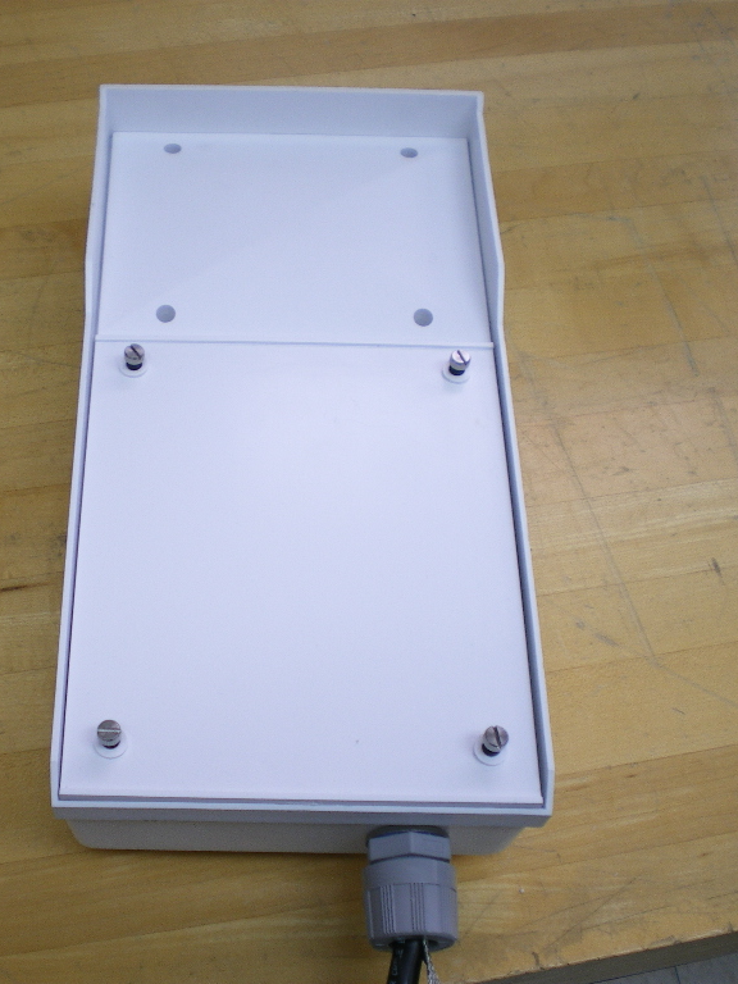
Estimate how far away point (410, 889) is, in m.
0.480
